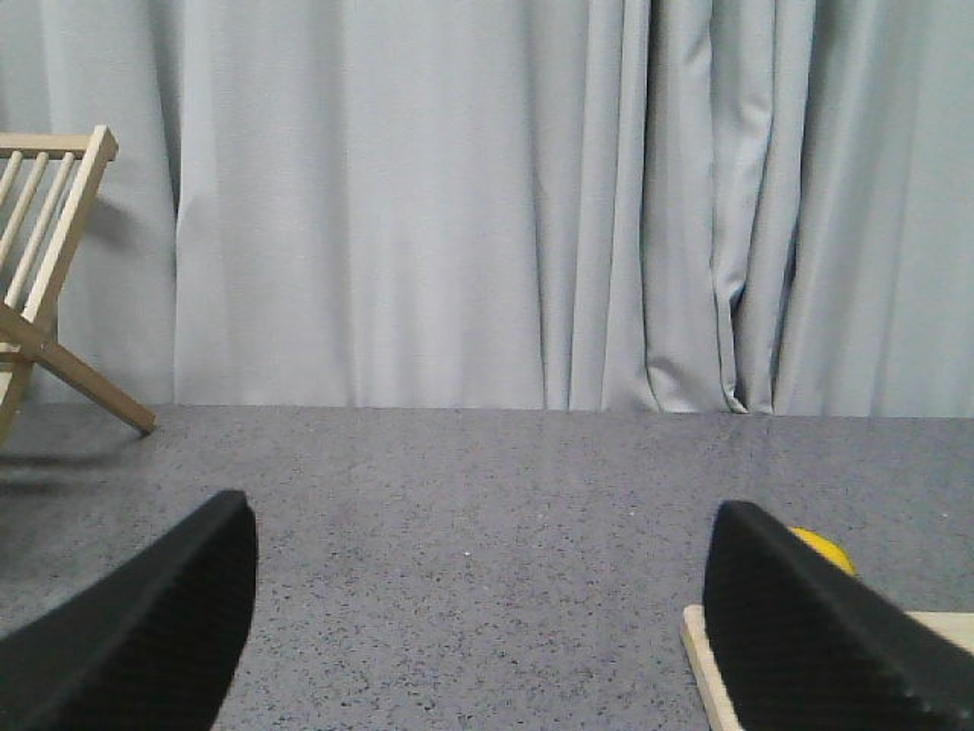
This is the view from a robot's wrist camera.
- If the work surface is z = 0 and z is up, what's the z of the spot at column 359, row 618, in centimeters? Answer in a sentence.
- Its height is 0.0 cm.
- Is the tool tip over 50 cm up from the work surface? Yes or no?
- no
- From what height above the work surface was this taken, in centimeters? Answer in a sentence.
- It's 31.4 cm up.
